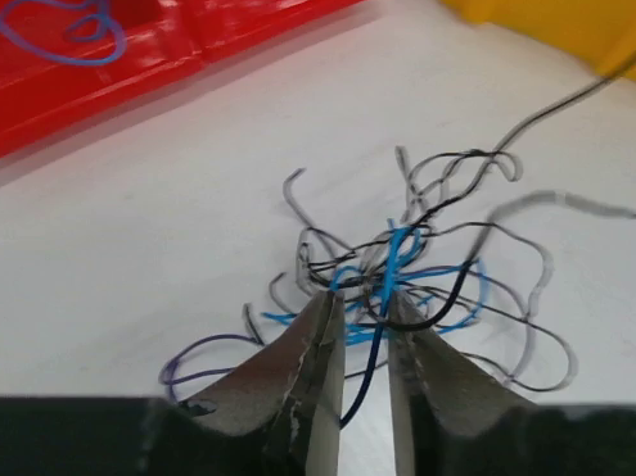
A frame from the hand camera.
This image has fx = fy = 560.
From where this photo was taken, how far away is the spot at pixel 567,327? About 26.2 cm.
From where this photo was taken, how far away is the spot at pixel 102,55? About 25.8 cm.
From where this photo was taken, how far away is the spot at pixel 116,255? About 26.9 cm.
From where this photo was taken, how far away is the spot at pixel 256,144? About 29.5 cm.
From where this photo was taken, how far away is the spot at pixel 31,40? About 30.9 cm.
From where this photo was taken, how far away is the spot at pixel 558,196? About 29.0 cm.
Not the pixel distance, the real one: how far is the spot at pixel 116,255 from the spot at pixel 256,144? About 8.8 cm.
